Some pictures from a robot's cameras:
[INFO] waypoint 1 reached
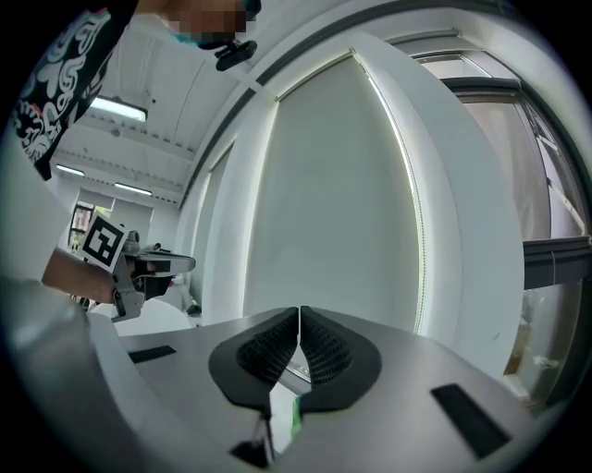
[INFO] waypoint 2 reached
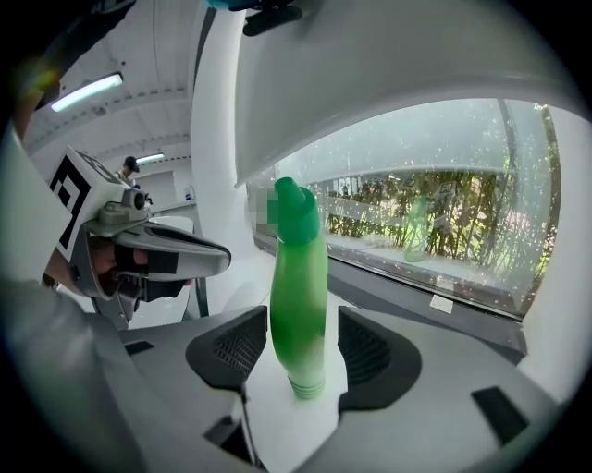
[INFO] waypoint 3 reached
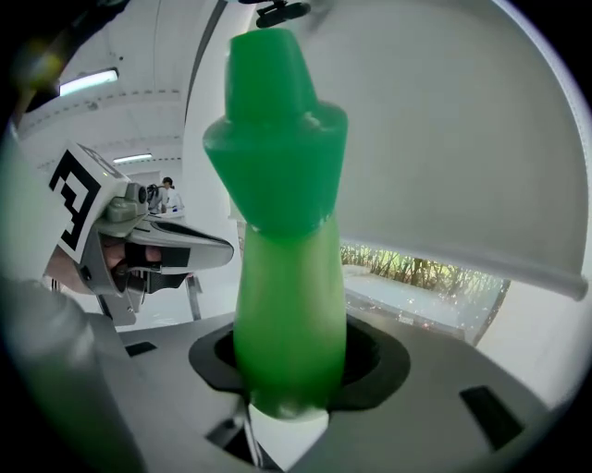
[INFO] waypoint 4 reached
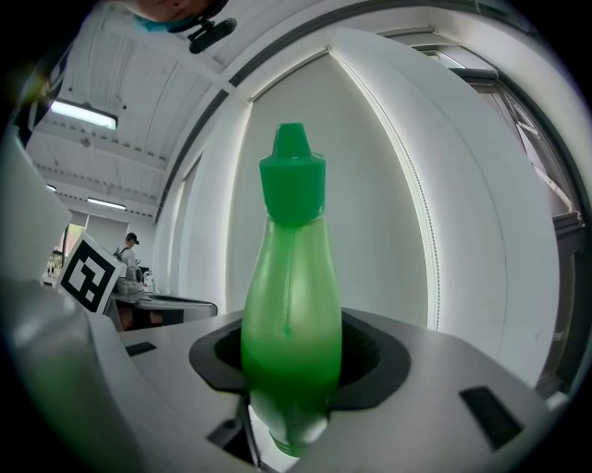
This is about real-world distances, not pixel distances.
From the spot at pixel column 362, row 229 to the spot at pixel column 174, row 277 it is 225 cm.
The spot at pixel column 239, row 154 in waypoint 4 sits 81 cm from the camera.
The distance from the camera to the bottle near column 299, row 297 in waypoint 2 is 10 cm.
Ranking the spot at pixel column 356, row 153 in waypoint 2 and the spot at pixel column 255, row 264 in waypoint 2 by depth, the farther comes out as the spot at pixel column 255, row 264 in waypoint 2.
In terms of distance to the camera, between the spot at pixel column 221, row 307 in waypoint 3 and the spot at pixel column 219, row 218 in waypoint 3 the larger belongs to the spot at pixel column 219, row 218 in waypoint 3.
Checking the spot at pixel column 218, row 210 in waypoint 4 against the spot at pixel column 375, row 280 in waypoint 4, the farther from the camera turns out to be the spot at pixel column 218, row 210 in waypoint 4.
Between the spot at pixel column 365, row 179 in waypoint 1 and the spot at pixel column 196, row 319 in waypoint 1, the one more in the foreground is the spot at pixel column 365, row 179 in waypoint 1.
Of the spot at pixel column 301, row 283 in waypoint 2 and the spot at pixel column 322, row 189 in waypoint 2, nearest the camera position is the spot at pixel column 301, row 283 in waypoint 2.
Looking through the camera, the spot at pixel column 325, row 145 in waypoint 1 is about 56 cm away.
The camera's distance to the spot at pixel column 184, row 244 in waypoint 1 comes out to 230 cm.
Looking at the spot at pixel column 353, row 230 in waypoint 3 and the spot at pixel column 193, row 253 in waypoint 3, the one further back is the spot at pixel column 353, row 230 in waypoint 3.
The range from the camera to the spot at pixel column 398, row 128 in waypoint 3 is 10 cm.
